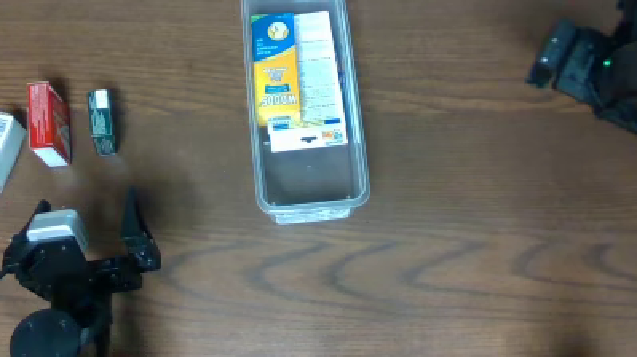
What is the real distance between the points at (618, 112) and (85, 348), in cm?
52.7
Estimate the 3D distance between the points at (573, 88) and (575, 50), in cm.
3.6
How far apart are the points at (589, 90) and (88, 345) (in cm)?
50.9
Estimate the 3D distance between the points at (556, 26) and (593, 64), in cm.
5.3
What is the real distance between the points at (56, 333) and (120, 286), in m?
0.140
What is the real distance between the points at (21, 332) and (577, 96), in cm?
53.7
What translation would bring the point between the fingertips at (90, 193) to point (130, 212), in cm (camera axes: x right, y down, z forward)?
5.1, 1.7, -4.1
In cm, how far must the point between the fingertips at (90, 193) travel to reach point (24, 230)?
7.6
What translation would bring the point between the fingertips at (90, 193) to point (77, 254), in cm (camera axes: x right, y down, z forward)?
0.3, 5.6, -5.7
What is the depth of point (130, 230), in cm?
70.7
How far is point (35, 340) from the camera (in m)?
0.595
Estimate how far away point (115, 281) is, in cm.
72.1
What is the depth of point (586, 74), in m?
0.685
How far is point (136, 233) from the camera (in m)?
0.703
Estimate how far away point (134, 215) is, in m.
0.722
